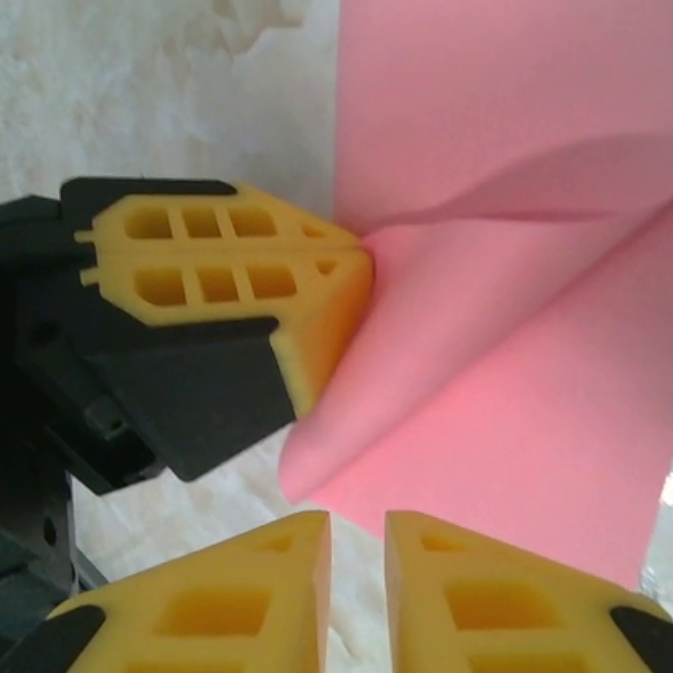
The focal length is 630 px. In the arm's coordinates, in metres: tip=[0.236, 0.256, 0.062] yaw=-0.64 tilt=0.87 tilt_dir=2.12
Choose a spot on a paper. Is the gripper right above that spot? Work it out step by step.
Paper: at (560, 77)
Spot straight below the gripper: (552, 444)
Offset right in the picture: about 0.000 m
Offset up in the picture: about 0.072 m
Picture right, in the arm's axes = (cos(yaw), sin(yaw)) = (cos(-0.64), sin(-0.64)) = (0.802, -0.597)
Picture up, in the arm's axes = (-sin(yaw), cos(yaw)) = (0.597, 0.802)
Move = offset right * picture right + offset up * picture up = 0.000 * (0.802, -0.597) + 0.072 * (0.597, 0.802) = (0.043, 0.058) m
Target = tip + move = (0.236, 0.256) + (0.043, 0.058) = (0.279, 0.314) m
Length of the move = sqrt(0.043^2 + 0.058^2) = 0.072 m
Lined up (within 0.02 m)? 0.072 >= 0.02, so no
